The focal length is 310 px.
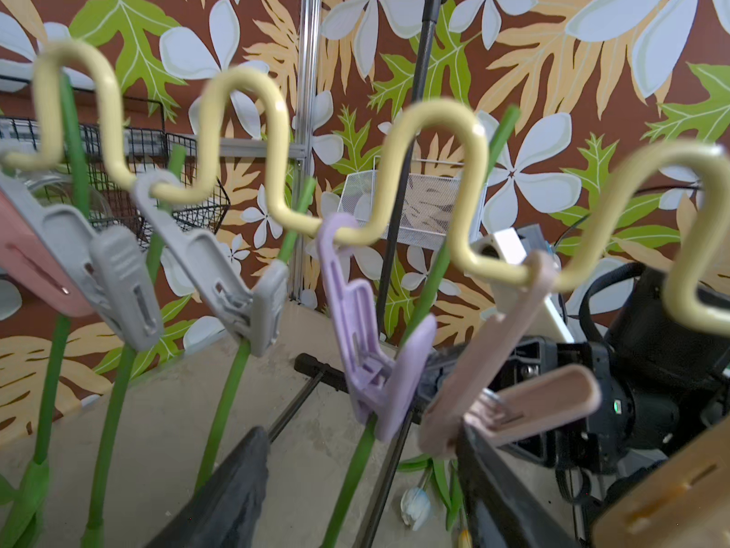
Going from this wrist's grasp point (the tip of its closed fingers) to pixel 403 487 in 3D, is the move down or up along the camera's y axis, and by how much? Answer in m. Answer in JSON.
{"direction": "down", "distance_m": 0.247}

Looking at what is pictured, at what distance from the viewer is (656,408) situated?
0.196 meters

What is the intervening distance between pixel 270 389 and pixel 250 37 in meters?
0.630

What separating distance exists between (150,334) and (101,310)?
2.0 cm

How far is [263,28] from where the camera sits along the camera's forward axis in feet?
1.983

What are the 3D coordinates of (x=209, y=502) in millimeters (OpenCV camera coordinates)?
(-33, 45, 66)

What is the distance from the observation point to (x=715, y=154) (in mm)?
65

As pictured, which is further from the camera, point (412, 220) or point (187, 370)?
point (412, 220)

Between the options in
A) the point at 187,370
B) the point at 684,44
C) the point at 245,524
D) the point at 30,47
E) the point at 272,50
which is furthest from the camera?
the point at 272,50

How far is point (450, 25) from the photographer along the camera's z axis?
0.565m

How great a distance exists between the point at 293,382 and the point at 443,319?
1.219 ft

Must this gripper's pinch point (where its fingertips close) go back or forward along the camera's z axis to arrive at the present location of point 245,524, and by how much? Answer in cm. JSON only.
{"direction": "back", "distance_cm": 1.8}

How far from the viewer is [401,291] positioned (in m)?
0.779

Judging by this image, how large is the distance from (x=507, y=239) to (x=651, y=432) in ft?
0.474

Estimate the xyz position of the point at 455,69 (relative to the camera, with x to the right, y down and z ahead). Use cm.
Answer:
(17.4, -36.7, 58.0)

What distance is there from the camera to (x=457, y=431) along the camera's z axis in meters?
0.093

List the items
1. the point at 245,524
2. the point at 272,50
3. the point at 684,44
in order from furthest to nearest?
the point at 272,50 → the point at 684,44 → the point at 245,524

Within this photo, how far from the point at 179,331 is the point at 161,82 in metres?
0.429

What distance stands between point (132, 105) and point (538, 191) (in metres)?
0.683

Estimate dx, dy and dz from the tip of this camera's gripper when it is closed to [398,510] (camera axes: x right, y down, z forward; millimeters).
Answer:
(47, 259, 335)

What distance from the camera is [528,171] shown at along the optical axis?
56.7cm

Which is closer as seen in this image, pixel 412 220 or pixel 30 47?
pixel 30 47

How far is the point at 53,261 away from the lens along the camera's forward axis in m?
0.117

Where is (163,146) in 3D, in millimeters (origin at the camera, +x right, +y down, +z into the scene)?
(-316, -187, 480)

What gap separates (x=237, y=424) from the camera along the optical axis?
1.661ft

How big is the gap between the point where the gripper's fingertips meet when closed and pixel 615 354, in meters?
0.210

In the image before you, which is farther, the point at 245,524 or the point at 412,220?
the point at 412,220
